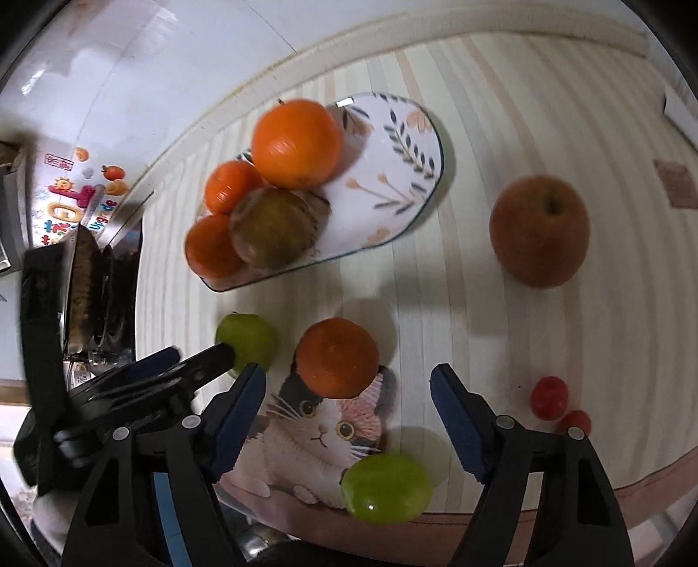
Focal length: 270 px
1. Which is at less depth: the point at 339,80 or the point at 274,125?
That would be the point at 274,125.
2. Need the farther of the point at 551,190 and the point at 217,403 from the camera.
Looks like the point at 551,190.
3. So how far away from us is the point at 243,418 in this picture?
Roughly 8.0 centimeters from the viewpoint.
